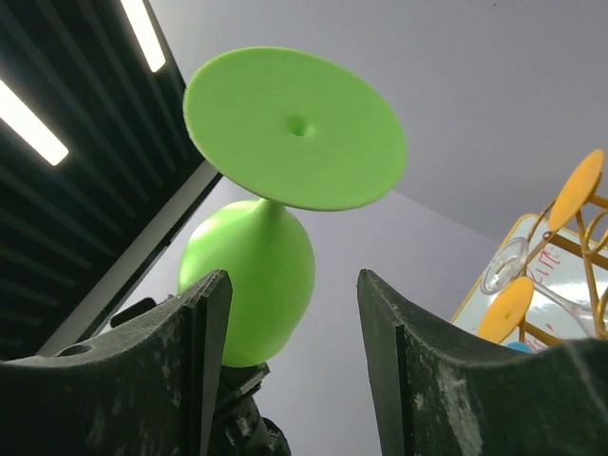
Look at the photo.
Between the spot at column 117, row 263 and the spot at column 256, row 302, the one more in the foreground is the spot at column 256, row 302.
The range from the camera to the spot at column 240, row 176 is 0.098 meters.
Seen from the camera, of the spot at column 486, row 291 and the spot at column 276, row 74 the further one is the spot at column 486, row 291.
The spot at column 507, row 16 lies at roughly 0.488 meters from the camera.
